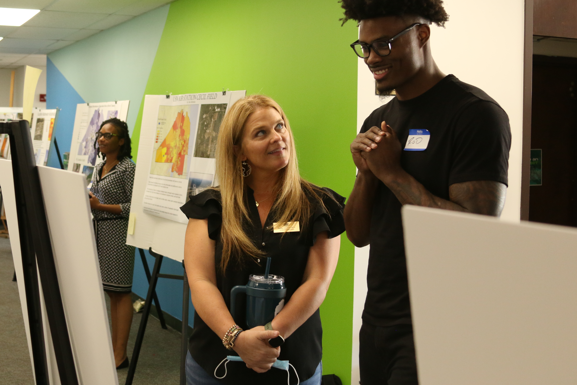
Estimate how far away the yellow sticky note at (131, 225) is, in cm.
355.1
